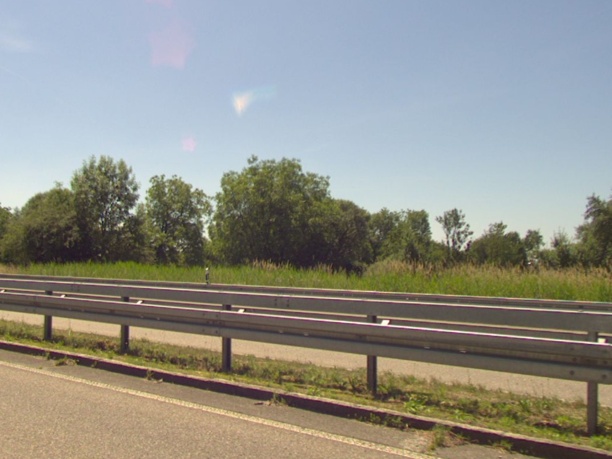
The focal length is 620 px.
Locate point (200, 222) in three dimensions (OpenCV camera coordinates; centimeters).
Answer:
(-1245, -86, 7167)

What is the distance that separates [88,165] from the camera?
131 ft

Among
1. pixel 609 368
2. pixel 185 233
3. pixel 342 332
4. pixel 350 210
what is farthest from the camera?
pixel 185 233

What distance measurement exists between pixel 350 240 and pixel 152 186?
26712 millimetres

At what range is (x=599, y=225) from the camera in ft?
202

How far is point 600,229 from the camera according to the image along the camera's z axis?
202 feet

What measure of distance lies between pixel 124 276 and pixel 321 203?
106ft

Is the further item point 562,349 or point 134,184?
point 134,184

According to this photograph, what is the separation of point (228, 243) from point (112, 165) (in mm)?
19681

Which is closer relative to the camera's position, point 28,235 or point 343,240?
point 28,235

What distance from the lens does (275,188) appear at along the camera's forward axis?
2183 inches

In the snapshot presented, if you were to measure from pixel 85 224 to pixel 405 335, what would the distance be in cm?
3708

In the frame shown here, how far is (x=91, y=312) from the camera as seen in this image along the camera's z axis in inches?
366

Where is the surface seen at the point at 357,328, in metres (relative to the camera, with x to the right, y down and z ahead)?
(0.49, 0.96, 6.32)

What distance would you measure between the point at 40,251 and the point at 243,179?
23952 mm

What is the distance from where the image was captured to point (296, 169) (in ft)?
197

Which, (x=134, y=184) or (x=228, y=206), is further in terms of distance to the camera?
(x=228, y=206)

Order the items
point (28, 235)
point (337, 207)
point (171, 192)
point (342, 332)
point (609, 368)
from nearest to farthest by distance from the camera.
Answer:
point (609, 368) < point (342, 332) < point (28, 235) < point (337, 207) < point (171, 192)

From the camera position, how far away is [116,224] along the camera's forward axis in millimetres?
41115

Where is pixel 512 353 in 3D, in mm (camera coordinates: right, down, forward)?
(1717, 1026, 5591)

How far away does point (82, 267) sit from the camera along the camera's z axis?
40.7m

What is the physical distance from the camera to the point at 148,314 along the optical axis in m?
7.98

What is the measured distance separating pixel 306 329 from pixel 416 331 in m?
1.25
